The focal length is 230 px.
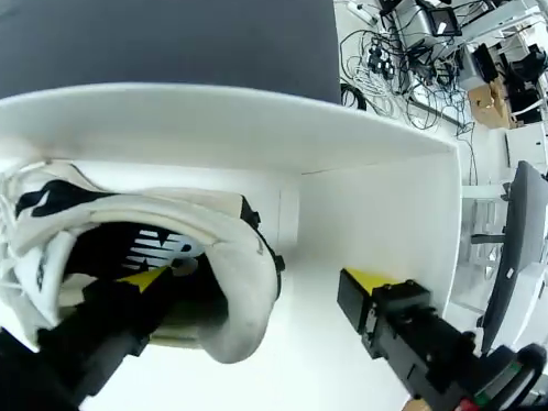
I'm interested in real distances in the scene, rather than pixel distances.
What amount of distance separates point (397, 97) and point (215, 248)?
143.0 cm

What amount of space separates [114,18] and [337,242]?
0.296m

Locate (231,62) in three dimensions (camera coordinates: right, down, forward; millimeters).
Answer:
(-35, -125, 172)

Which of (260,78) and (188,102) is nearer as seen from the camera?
(188,102)

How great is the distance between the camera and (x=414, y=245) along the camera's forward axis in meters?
0.076

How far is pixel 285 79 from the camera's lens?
0.185 meters

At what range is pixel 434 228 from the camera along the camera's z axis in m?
0.067

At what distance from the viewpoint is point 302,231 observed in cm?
18.1

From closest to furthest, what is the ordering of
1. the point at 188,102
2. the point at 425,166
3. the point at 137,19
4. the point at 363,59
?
the point at 188,102
the point at 425,166
the point at 137,19
the point at 363,59

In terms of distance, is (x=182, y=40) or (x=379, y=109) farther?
(x=379, y=109)

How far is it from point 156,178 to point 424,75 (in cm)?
156.7

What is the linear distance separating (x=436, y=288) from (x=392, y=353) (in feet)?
0.087

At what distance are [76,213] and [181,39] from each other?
180mm

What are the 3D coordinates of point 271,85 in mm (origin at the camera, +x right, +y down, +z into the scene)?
(-1, -104, 182)

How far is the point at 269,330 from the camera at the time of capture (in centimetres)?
19.4

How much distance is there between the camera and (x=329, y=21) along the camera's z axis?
0.637 ft

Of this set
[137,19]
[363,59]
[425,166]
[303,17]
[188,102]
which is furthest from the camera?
[363,59]

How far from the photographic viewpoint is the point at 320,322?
0.474 ft

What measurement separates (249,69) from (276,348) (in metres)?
0.261

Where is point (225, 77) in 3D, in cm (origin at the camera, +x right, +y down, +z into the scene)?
(-4.0, -10.9, 17.2)

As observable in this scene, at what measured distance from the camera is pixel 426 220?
0.071 m

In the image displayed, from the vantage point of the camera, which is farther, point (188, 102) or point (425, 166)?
point (425, 166)

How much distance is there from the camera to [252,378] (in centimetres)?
19.2
